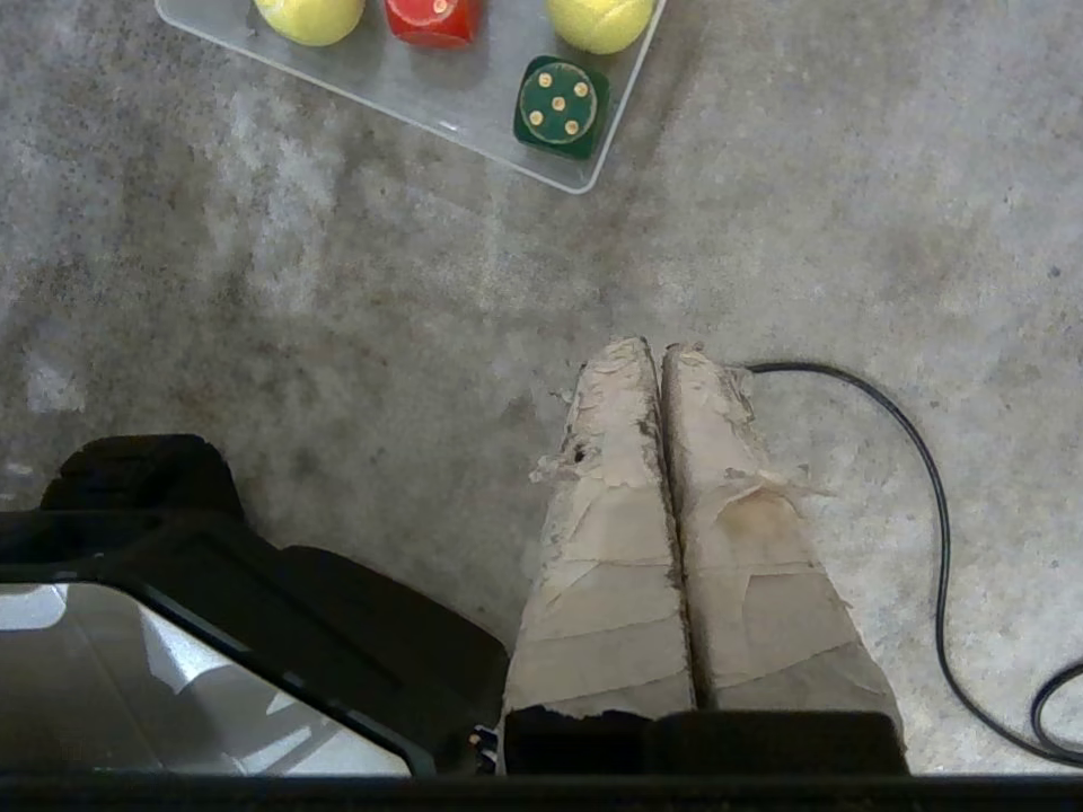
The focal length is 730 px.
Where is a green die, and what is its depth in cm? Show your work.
Location: (563, 99)
Edge pixels: (518, 93), (604, 120)
Span in pixels = √((604 − 518)² + (120 − 93)²) = 90 px
Real span ≈ 5.3 cm
Distance = focal length × real span / span in pixels = 730 × 5.3 / 90 = 43.0 cm
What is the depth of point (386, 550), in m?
0.554
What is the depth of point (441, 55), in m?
0.463
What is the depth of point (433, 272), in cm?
50.1
